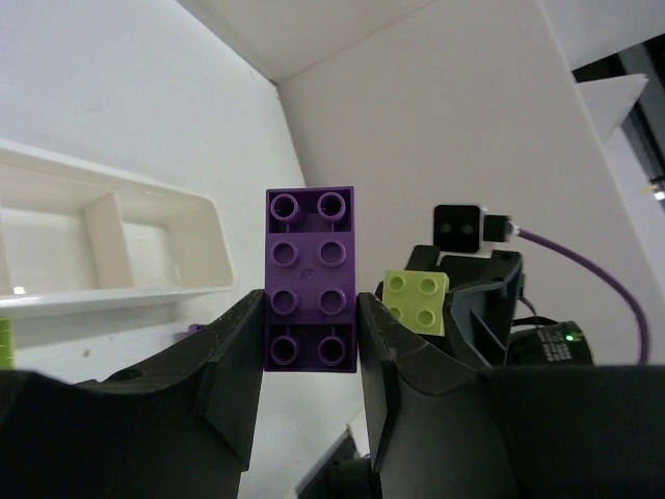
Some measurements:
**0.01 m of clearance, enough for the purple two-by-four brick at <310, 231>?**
No.

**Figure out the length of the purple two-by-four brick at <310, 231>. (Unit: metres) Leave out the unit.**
0.062

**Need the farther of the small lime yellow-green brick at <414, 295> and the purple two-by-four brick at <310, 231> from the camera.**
small lime yellow-green brick

